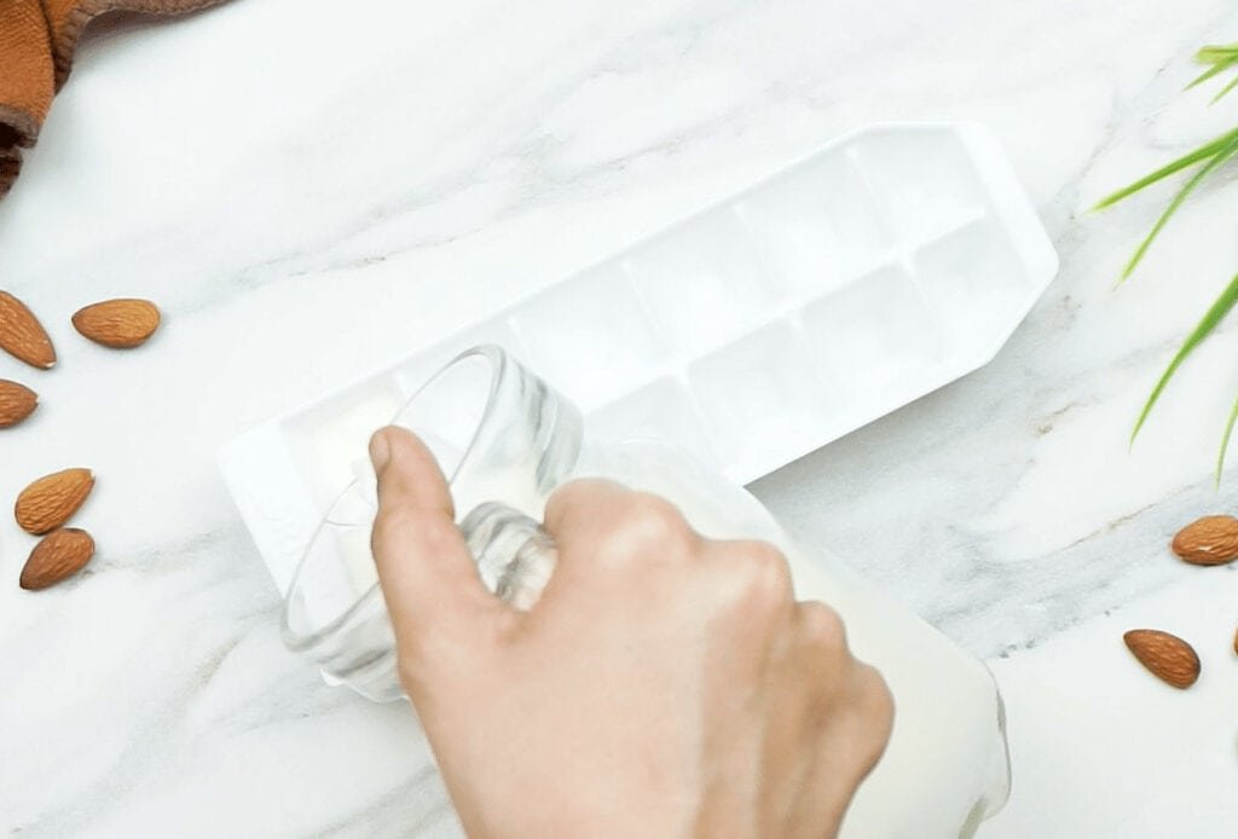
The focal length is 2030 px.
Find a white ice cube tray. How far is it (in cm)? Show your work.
Location: (728, 322)
Edges: (233, 489), (1037, 223)
Size in pixels = sqrt((1037 - 233)**2 + (489 - 223)**2) = 847 px
Actual size ~ 24.0 cm
Distance from the camera = focal length * actual size / size in pixels = 2030 * 24.0 / 847 = 57.5 cm
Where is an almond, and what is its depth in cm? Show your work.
Location: (117, 322)
Edges: (73, 324), (158, 320)
Size in pixels = sqrt((158 - 73)**2 + (324 - 320)**2) = 85 px
Actual size ~ 2.5 cm
Distance from the camera = focal length * actual size / size in pixels = 2030 * 2.5 / 85 = 59.7 cm
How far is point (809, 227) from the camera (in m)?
0.586
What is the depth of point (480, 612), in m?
0.408
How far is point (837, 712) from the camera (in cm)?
42.0
